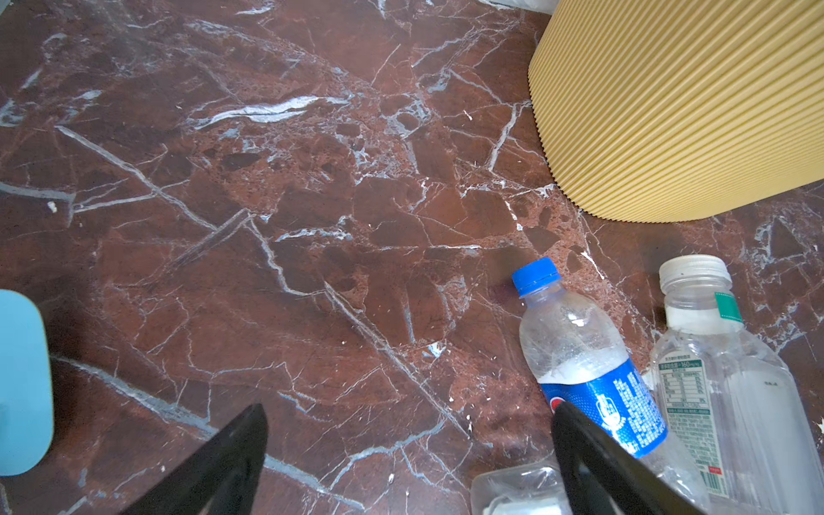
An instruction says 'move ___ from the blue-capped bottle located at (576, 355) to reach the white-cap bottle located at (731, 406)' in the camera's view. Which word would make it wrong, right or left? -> Left.
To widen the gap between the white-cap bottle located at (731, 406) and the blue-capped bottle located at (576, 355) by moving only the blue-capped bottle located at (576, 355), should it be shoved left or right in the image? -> Left.
